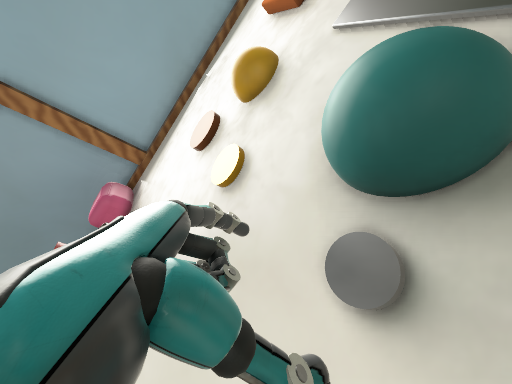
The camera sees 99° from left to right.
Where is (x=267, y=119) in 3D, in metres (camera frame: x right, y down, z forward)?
(0.015, -0.096, 0.289)

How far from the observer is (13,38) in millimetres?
506

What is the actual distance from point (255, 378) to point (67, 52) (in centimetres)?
79.3

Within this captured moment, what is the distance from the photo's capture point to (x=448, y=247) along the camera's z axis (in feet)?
0.365

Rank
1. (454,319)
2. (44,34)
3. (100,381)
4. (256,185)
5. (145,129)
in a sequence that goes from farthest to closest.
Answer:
(145,129) > (44,34) > (256,185) > (454,319) > (100,381)

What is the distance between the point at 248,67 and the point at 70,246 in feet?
1.096

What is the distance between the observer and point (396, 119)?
0.110 meters

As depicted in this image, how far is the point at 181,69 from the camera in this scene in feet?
2.161

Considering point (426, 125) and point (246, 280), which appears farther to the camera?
point (246, 280)

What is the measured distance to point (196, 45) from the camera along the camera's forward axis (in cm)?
64.2

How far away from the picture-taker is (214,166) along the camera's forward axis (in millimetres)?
328

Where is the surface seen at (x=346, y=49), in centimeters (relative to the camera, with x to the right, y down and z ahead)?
(9.5, -14.9, 22.8)

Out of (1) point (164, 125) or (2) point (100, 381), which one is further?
(1) point (164, 125)

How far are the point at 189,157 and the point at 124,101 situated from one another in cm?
36.9

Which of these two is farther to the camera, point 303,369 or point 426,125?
point 426,125

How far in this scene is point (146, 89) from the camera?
2.139 feet

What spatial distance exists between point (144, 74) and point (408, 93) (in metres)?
0.720

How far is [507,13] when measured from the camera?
132mm

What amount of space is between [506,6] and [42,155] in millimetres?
929

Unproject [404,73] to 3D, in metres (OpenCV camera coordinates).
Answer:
(0.074, -0.059, 0.108)

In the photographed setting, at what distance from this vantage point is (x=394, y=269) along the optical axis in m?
0.118

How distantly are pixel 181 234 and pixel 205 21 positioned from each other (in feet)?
2.465

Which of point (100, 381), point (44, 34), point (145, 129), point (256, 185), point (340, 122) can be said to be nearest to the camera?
point (100, 381)
